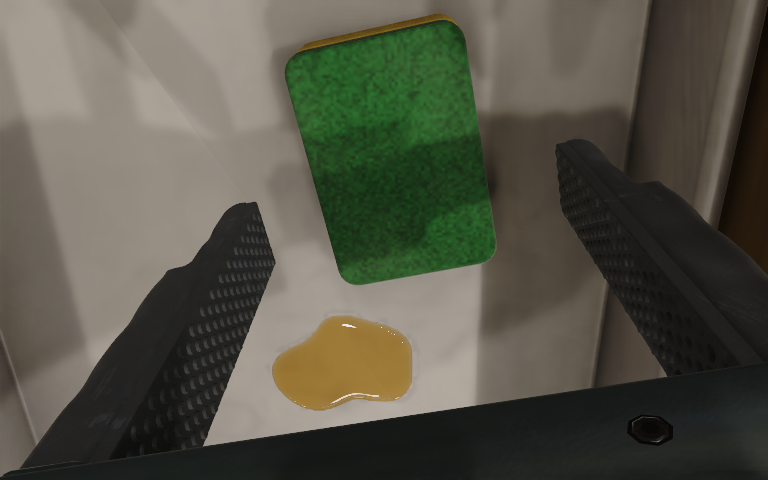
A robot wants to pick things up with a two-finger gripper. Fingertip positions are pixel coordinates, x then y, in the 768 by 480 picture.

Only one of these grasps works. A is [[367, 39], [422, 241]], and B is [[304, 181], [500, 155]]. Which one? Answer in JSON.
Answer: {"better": "B", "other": "too_narrow"}

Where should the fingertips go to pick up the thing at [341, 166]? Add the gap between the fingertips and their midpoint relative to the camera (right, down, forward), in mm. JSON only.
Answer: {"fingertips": [[293, 168], [503, 125]], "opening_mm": 88, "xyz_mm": [5, -38, 254]}

